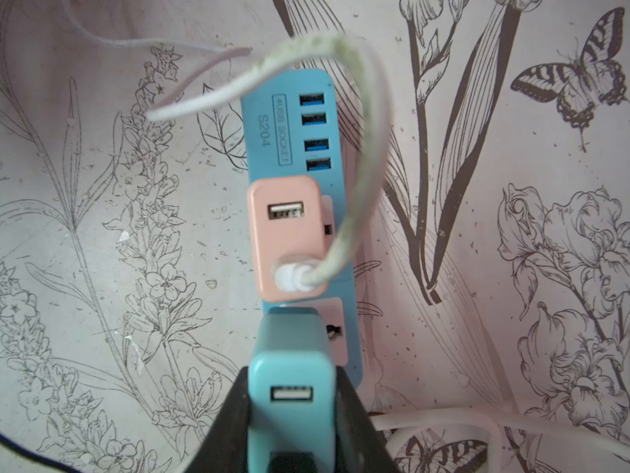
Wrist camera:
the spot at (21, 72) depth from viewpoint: 14 cm.
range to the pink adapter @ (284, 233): 9 cm.
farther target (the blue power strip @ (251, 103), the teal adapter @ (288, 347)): The blue power strip.
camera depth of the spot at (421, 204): 18 cm.
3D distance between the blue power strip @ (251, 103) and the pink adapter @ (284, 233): 7 cm.
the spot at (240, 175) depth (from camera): 16 cm.
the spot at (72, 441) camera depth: 15 cm.
